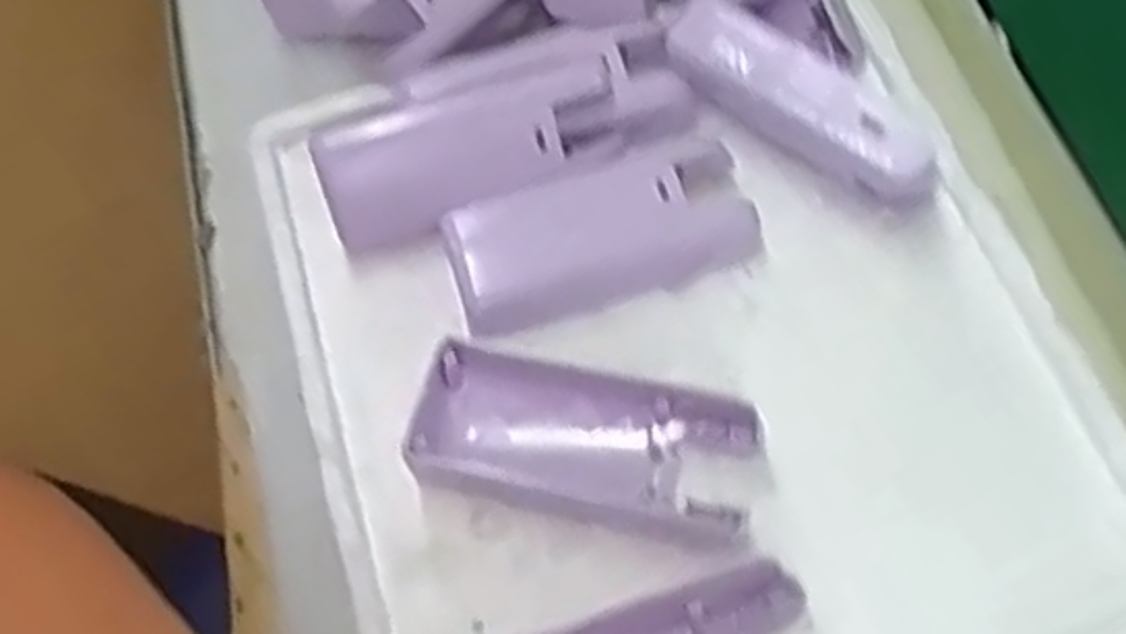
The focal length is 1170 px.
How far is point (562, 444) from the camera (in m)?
0.366
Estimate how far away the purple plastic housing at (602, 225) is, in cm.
41.6
